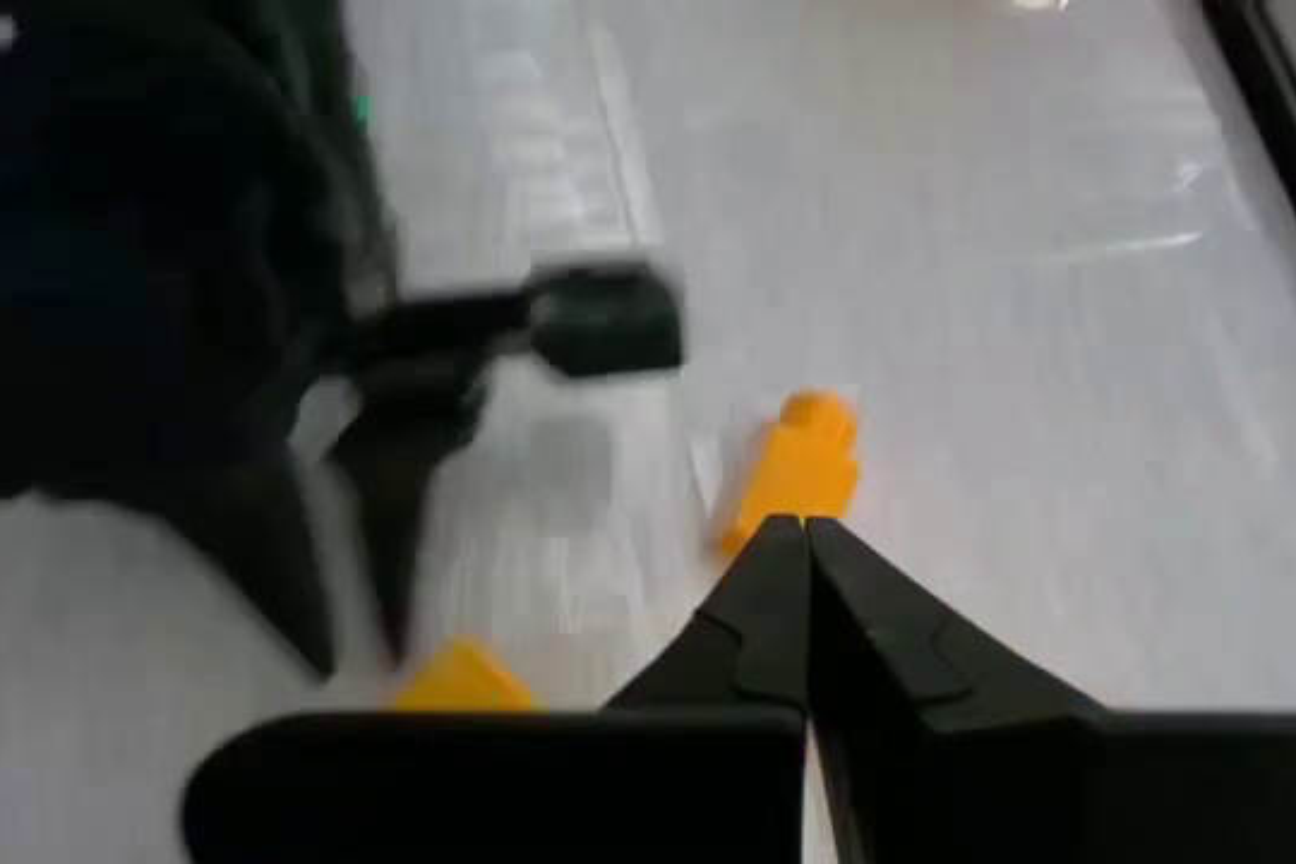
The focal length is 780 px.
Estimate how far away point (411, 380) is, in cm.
17.9
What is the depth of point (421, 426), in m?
0.181
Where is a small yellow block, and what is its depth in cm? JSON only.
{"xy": [464, 682], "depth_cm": 21.1}
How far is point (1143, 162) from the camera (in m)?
0.363
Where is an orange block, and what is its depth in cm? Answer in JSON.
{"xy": [805, 476], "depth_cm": 24.0}
